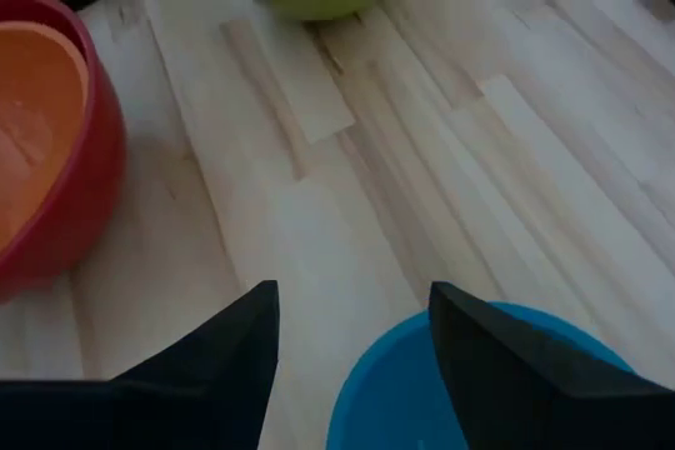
range to the blue bowl at (394, 414) from gripper tips: 15.7 centimetres
